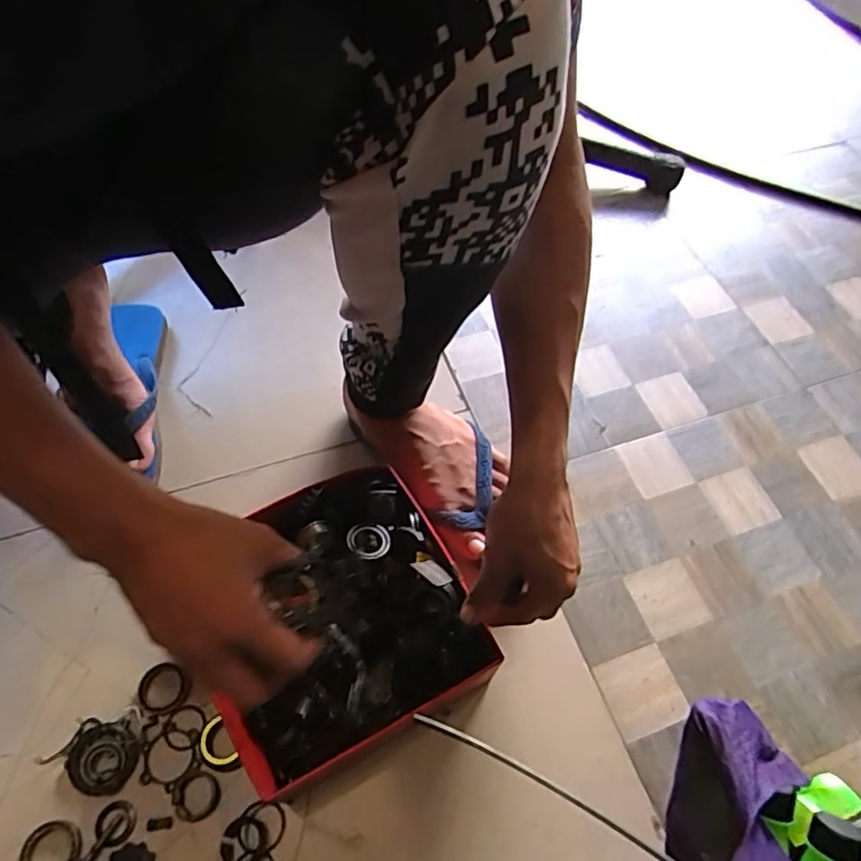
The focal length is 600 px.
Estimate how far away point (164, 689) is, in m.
0.514
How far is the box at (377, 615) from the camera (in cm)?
50.8
